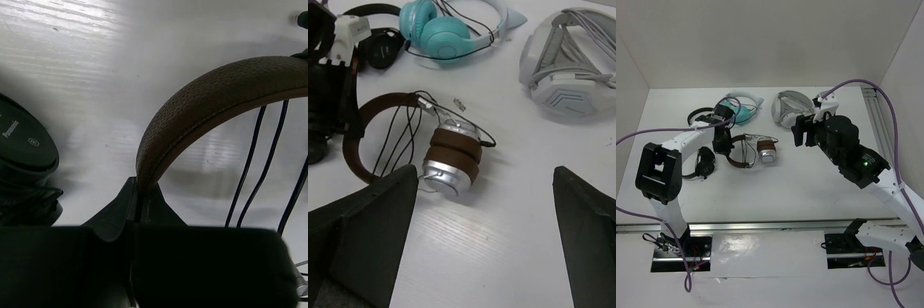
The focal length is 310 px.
1. Before grasping the metal cups at <448, 165>, does the gripper need to go left?
(1) Yes
(2) No
1
2. If the hand keeps moving straight where it points, how far until the fingertips are level with the metal cups at <448, 165>?
(1) 11.0 inches
(2) 5.8 inches
(3) 1.6 inches
(4) 3.0 inches
2
